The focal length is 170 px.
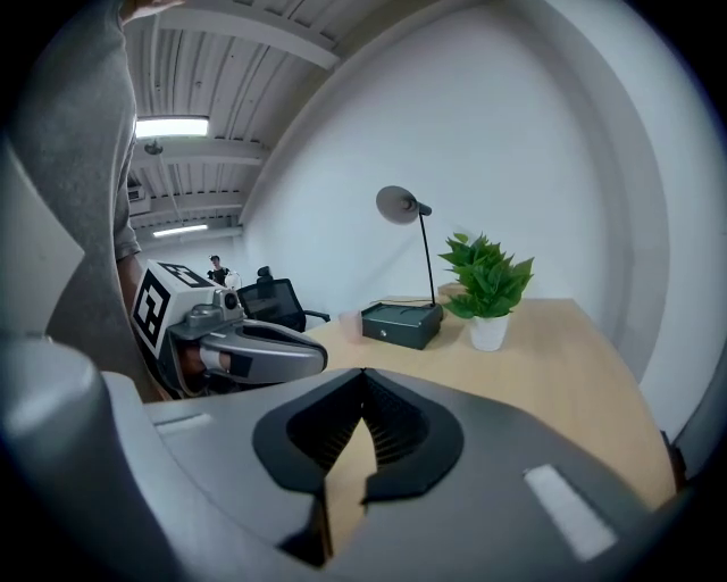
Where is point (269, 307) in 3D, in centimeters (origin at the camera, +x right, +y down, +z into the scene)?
(-74.1, 15.1, 123.8)

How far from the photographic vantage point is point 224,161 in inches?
60.06

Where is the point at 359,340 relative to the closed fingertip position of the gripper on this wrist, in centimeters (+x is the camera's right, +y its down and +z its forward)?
(-0.9, 11.1, 41.7)

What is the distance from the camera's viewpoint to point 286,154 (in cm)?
157.8

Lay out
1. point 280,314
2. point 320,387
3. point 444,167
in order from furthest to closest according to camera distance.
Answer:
point 280,314
point 444,167
point 320,387

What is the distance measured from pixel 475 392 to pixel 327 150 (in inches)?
65.01

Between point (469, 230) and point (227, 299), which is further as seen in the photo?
point (469, 230)

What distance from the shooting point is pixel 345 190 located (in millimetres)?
1124

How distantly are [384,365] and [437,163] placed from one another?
2.928 ft

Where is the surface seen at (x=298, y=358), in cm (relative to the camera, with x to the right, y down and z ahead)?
(-5.4, 5.7, 12.9)

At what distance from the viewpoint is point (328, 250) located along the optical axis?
1406 millimetres

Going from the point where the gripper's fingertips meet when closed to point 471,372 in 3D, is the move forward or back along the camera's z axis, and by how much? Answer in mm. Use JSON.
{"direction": "forward", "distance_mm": 186}

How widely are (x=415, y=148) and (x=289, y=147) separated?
1.62 metres

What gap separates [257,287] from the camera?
121.7cm

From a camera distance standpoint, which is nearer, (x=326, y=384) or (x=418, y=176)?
(x=326, y=384)

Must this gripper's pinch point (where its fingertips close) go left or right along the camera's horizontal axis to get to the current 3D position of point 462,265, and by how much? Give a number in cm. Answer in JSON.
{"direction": "right", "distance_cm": 24.4}

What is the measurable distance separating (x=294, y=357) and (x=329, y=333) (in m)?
0.50

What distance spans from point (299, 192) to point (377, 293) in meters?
1.31

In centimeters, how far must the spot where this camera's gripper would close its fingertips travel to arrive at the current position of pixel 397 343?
37.8

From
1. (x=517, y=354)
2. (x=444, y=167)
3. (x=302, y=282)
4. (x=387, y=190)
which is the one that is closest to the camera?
(x=517, y=354)

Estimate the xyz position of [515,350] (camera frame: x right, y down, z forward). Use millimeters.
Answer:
(343, 142, 304)

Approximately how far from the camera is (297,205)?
5.303 ft

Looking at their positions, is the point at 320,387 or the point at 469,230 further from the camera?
the point at 469,230

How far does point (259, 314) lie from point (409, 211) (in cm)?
120.8

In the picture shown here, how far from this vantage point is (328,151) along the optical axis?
114.4 centimetres

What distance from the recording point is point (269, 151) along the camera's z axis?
1809 mm

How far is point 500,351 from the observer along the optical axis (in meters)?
0.32
